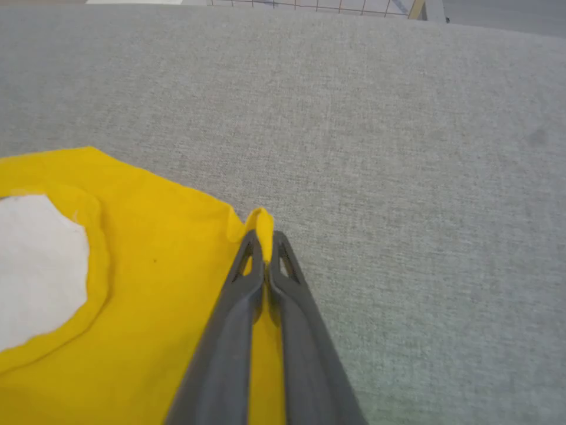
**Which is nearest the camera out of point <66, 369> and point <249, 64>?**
Point <66, 369>

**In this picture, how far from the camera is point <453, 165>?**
13.7cm

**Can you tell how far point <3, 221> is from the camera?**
10.6cm

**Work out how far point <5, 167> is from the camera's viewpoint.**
11.5cm

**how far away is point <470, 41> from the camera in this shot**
18.3cm

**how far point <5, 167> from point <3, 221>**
2.7cm

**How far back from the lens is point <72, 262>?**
10.5cm

